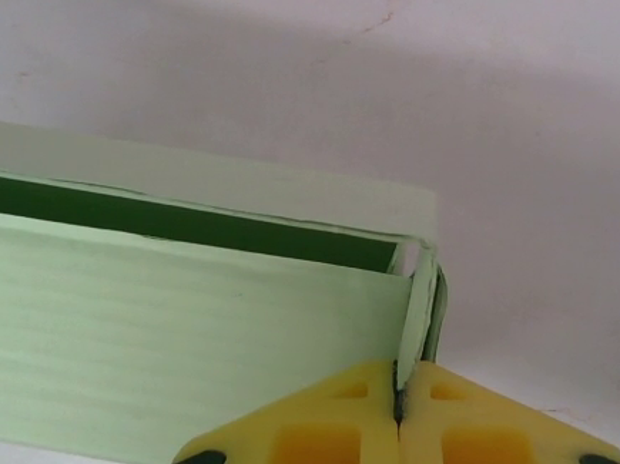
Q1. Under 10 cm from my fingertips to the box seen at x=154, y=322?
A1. Yes.

